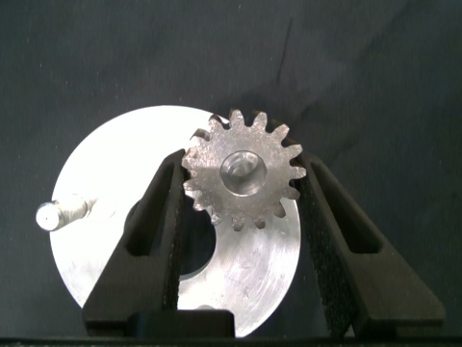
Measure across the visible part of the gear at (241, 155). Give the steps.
Real span ≈ 3.6 cm
Edges: (236, 110), (249, 217)
Span in pixels = sqrt((249 - 236)^2 + (217 - 110)^2) = 108 px
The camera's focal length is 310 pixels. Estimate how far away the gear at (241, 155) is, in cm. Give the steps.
Distance from the camera = focal length * real span / span in pixels = 310 * 3.6 / 108 = 10.3 cm
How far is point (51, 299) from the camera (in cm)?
18.8
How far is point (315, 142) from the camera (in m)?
0.16
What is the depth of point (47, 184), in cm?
17.9
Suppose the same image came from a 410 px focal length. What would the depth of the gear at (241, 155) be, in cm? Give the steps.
Distance from the camera = focal length * real span / span in pixels = 410 * 3.6 / 108 = 13.7 cm
